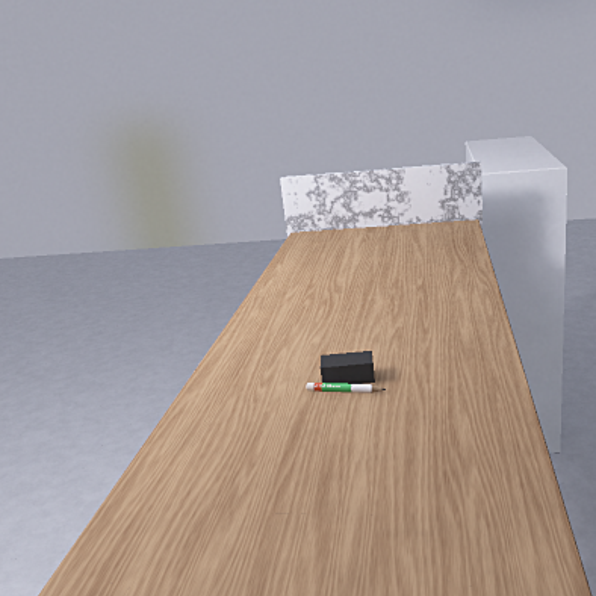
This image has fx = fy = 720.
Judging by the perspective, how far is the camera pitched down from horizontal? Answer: 18 deg.
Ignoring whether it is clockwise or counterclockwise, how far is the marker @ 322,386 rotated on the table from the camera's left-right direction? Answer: 19 deg.
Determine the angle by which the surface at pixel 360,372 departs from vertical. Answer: 1 deg.
